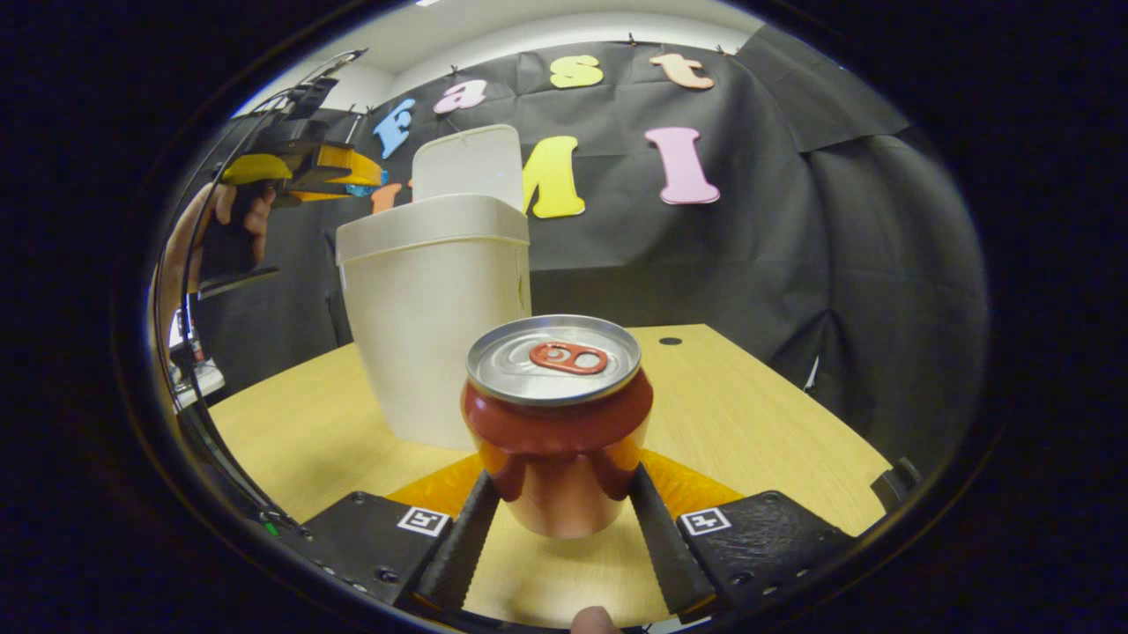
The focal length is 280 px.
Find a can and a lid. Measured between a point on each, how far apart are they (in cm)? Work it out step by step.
Can: at (558, 393), depth ≈ 7.3 cm
Lid: at (550, 359), depth ≈ 8.7 cm
Offset in the image plane ≈ 0.9 cm
Depth offset = 8.7 - 7.3 = 1.4 cm
Total distance = √(offset in the image plane² + depth offset²) = √(0.9² + 1.4²) = 1.7 cm
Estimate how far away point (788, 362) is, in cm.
64.1
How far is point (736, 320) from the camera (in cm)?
67.1
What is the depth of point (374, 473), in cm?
21.8
